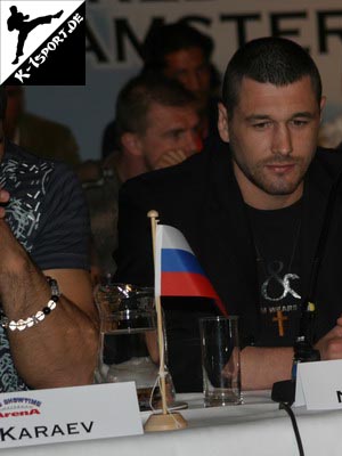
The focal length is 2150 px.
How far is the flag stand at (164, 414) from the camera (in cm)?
341.3
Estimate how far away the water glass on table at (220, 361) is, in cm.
384.5
